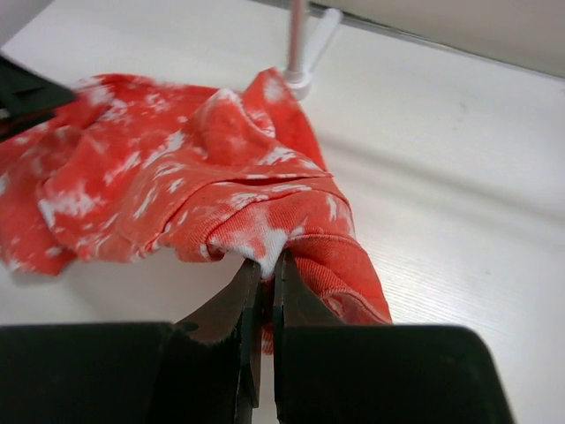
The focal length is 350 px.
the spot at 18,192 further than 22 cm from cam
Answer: yes
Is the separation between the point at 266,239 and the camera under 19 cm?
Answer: yes
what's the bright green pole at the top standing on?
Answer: the pole is white, not green, and it's on a white base
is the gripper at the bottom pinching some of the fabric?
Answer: yes, its black fingers are pinching the fabric.
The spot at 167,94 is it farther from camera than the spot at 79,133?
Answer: yes
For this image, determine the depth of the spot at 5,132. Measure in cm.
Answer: 38.9
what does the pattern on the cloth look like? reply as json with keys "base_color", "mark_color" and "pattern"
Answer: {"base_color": "orange-red", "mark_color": "white", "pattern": "irregular tie-dye-like patches"}
